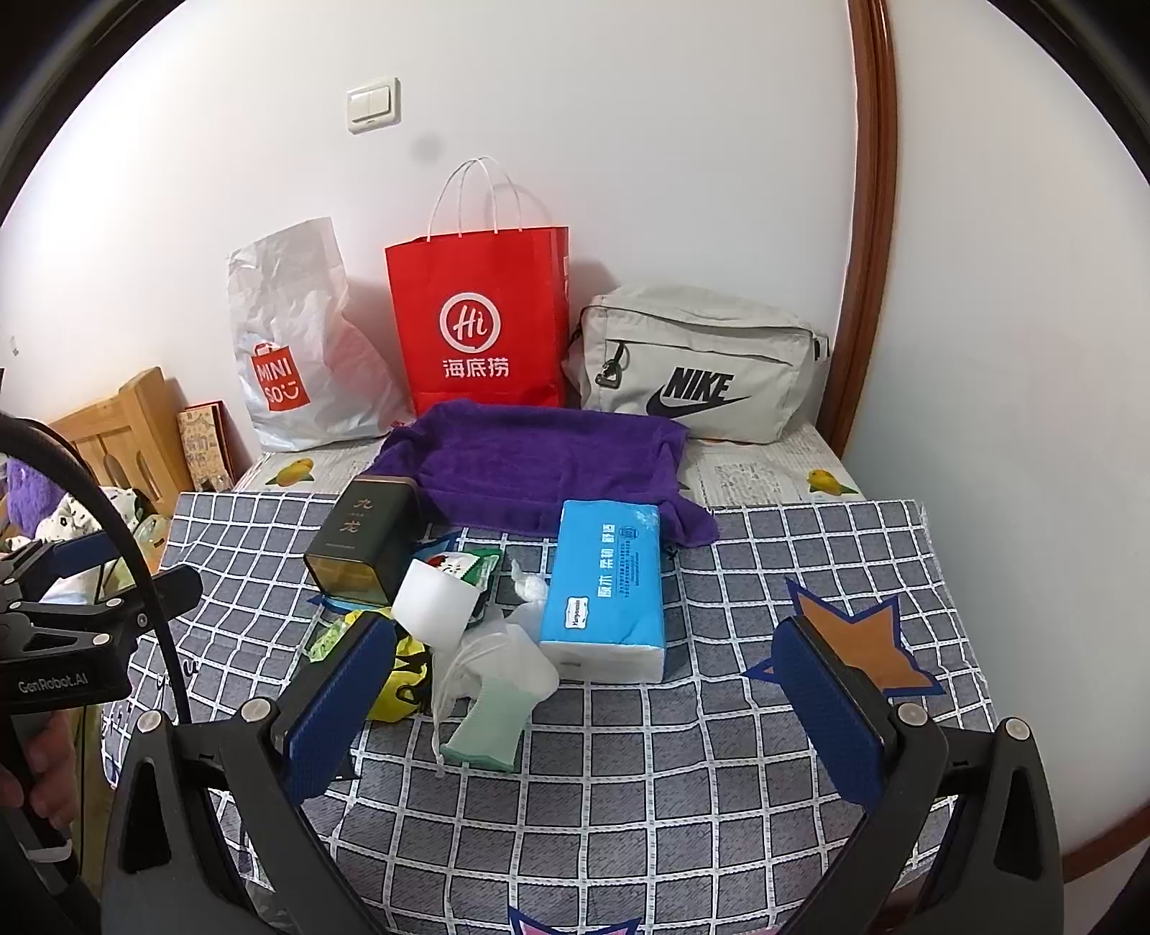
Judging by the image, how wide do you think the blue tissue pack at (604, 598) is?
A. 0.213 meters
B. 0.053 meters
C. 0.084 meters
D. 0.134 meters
C
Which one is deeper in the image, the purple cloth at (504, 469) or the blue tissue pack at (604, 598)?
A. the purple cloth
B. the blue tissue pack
A
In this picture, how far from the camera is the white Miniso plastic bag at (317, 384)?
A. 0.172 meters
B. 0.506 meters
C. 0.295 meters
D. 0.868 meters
B
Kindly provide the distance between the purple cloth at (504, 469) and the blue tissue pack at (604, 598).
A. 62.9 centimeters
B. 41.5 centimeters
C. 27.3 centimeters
C
